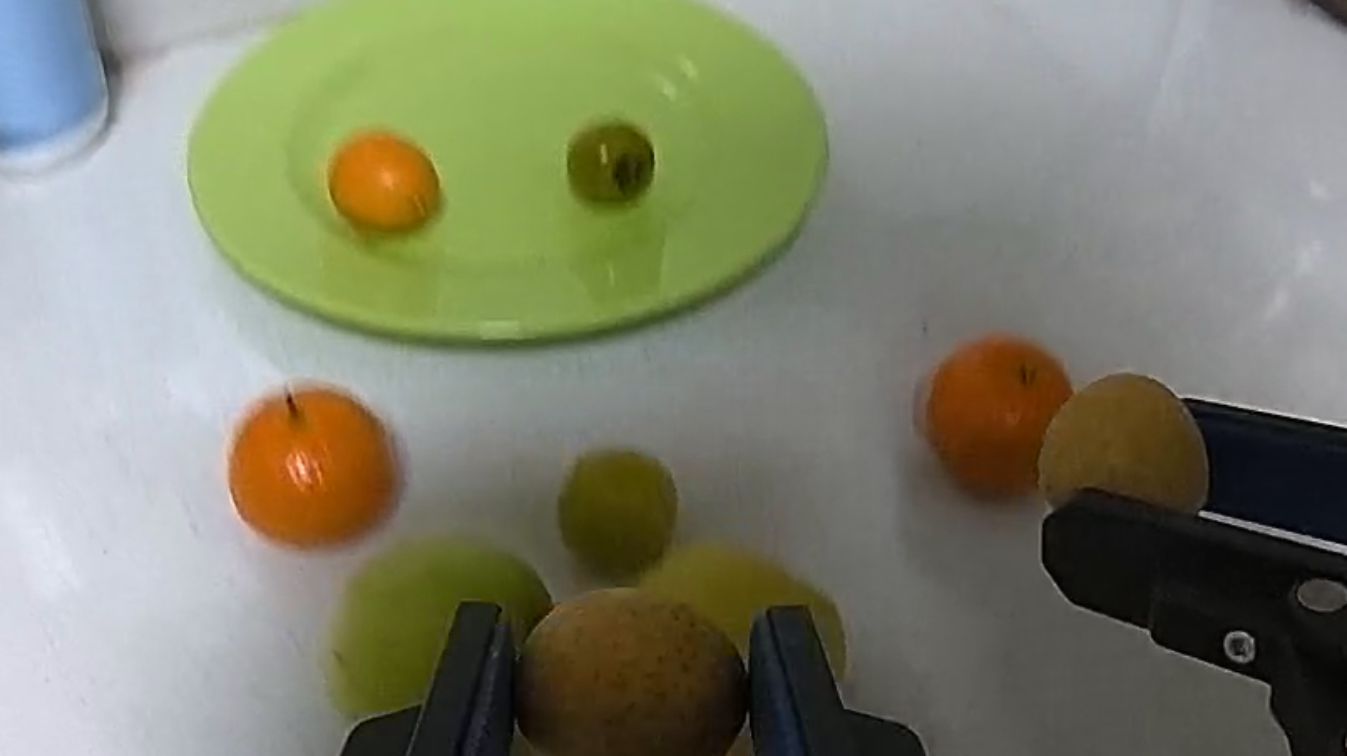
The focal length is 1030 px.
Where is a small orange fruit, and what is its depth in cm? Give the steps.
Location: (385, 179)
Endpoints: (384, 131), (384, 236)
Size in pixels = 236 - 131 = 105 px
True size ~ 3.3 cm
Distance from the camera = focal length * true size / size in pixels = 1030 * 3.3 / 105 = 32.4 cm
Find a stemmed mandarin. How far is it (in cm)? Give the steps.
Location: (313, 469)
Endpoints: (295, 385), (328, 547)
Size in pixels = sqrt((328 - 295)**2 + (547 - 385)**2) = 165 px
True size ~ 3.9 cm
Distance from the camera = focal length * true size / size in pixels = 1030 * 3.9 / 165 = 24.3 cm
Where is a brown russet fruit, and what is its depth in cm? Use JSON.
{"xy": [631, 689], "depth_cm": 11.1}
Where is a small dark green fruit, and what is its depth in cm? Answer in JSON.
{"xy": [611, 159], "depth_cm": 31.9}
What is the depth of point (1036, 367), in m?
0.26
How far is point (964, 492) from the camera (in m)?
0.27
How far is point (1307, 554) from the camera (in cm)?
11.2
